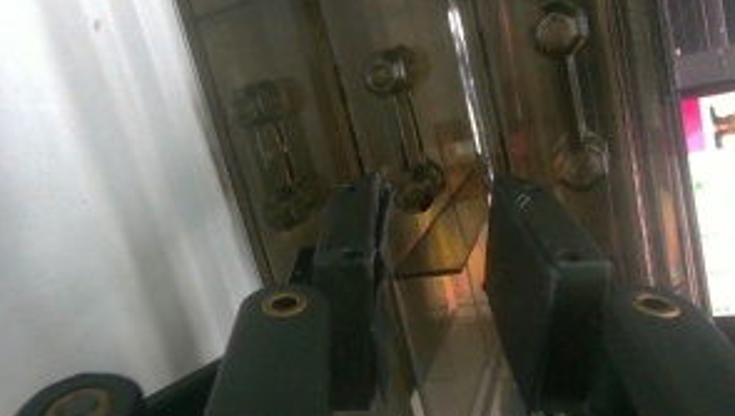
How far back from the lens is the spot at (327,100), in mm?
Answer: 124 millimeters
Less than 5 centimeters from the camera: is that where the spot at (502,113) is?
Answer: no
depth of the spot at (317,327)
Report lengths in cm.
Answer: 6.5 centimeters
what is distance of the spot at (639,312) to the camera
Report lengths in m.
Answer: 0.066 meters
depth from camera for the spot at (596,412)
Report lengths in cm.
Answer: 6.8 centimeters
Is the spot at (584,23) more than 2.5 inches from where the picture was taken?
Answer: yes
